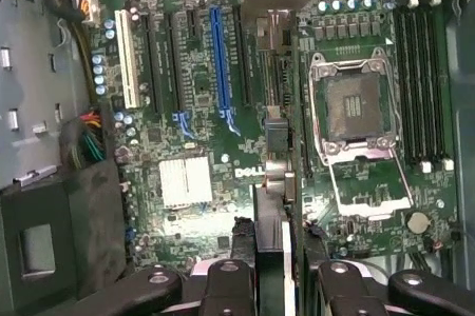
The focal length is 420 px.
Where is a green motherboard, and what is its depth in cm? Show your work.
Location: (190, 131)
Opposite edges: (116, 129), (447, 81)
Size in the image = sqrt((447 - 116)^2 + (129 - 81)^2) = 334 px
Actual size ≈ 30.5 cm
Distance from the camera = focal length * actual size / size in the image = 420 * 30.5 / 334 = 38.4 cm
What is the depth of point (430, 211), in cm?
38.6
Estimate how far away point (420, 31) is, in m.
0.375
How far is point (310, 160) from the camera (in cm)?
38.1
